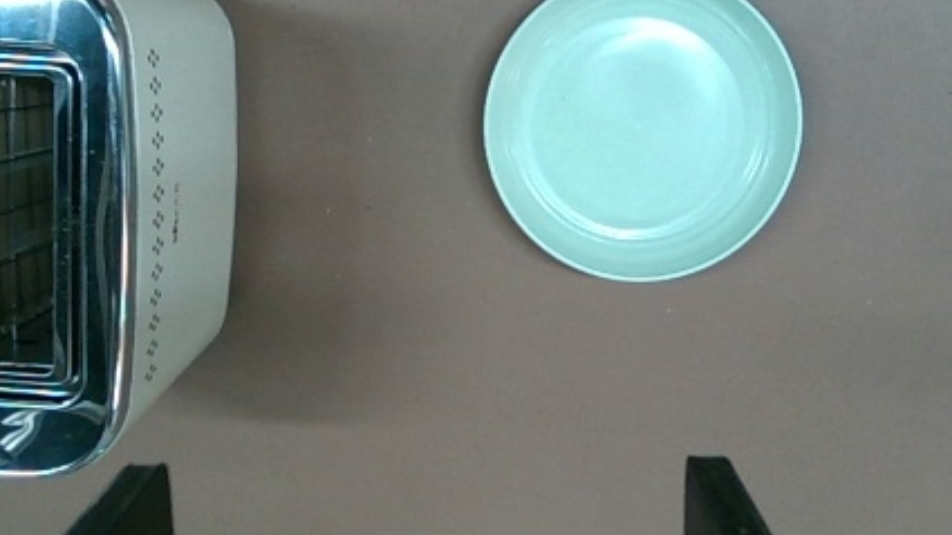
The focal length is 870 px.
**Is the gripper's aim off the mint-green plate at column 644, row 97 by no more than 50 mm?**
Nope

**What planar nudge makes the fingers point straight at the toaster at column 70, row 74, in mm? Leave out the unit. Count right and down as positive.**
(-175, -77)

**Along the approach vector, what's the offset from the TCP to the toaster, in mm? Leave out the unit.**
225

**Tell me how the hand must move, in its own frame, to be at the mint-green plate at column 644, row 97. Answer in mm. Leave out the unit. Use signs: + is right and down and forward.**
(109, -63, 398)

